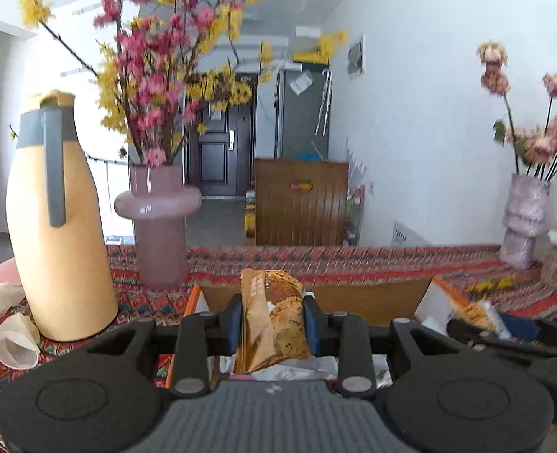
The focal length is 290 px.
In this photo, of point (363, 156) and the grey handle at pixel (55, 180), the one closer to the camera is the grey handle at pixel (55, 180).
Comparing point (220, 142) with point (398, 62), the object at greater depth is point (220, 142).
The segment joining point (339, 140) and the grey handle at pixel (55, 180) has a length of 8.6 feet.
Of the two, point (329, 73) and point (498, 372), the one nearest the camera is point (498, 372).
